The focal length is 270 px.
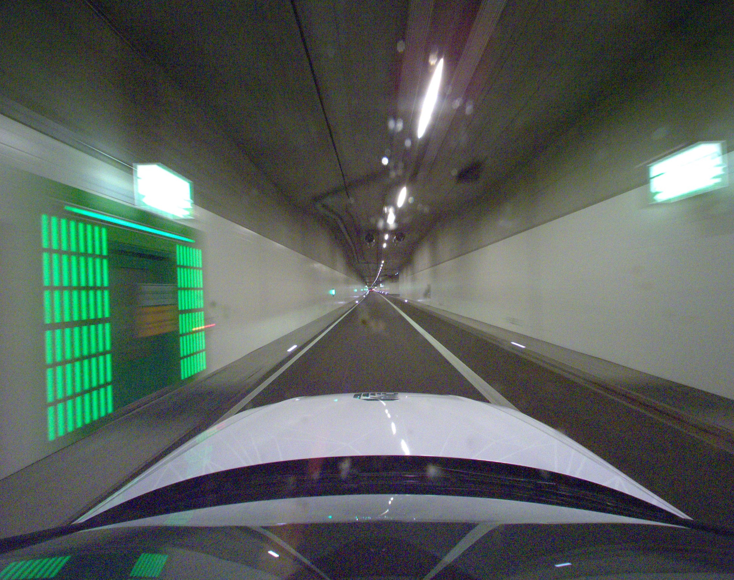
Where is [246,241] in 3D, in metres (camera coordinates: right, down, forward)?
(-3.09, -1.14, 6.76)

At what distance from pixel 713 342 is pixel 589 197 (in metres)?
3.15

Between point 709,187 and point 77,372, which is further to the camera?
point 709,187

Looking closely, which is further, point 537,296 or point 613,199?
point 537,296

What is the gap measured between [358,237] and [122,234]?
2072cm

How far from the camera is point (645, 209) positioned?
4392 mm

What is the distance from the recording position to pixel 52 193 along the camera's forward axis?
270 centimetres

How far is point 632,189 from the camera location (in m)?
4.59

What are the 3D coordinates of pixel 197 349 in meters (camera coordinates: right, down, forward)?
(-2.96, 1.02, 4.65)

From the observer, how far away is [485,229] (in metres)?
10.7

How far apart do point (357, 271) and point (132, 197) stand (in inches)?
1931

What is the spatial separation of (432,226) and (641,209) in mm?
16263

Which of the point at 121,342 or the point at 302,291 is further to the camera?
the point at 302,291

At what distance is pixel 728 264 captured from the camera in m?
3.41

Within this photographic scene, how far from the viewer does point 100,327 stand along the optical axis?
3.06 meters

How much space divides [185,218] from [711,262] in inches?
276

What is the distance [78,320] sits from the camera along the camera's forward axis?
2.84 m

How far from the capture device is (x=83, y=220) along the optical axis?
2.91m

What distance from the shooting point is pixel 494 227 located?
9.95m

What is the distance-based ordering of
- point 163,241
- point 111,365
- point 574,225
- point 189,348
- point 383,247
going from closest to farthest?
1. point 111,365
2. point 163,241
3. point 189,348
4. point 574,225
5. point 383,247

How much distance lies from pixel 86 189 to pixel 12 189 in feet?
2.21

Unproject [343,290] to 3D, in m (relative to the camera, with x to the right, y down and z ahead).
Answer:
(-2.75, 0.25, 26.62)

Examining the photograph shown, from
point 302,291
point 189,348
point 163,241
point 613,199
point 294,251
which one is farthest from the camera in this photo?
point 302,291
